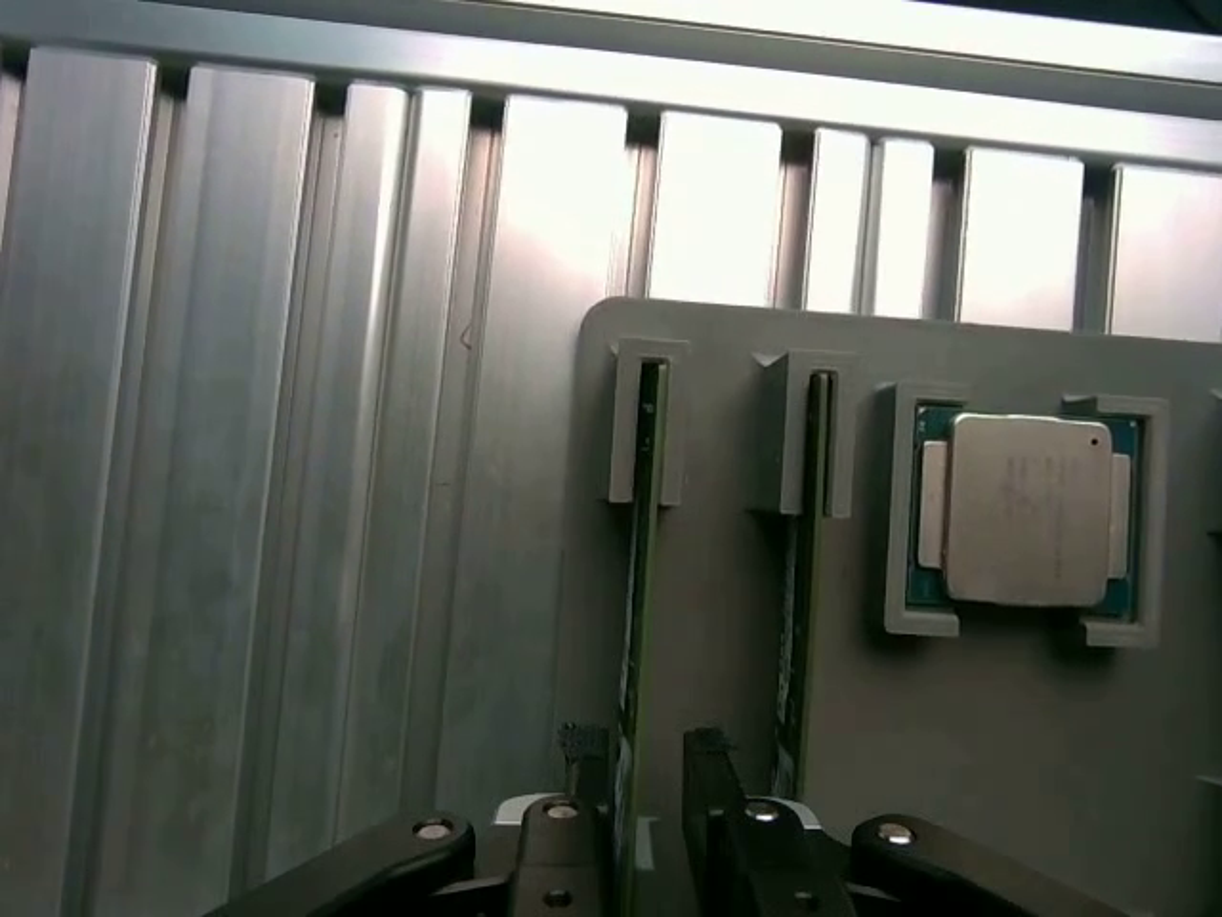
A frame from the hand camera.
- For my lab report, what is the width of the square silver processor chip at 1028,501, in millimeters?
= 38
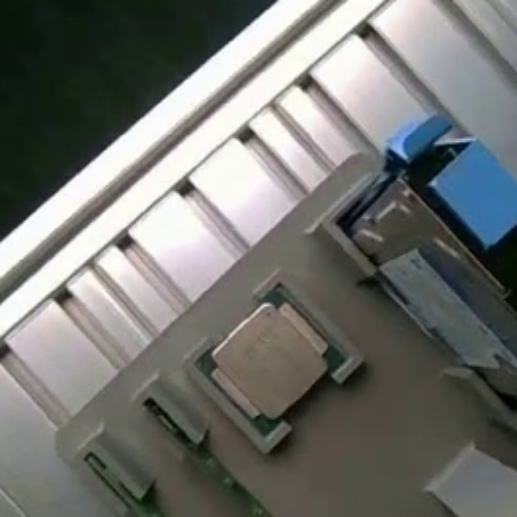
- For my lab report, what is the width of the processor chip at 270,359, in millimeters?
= 50
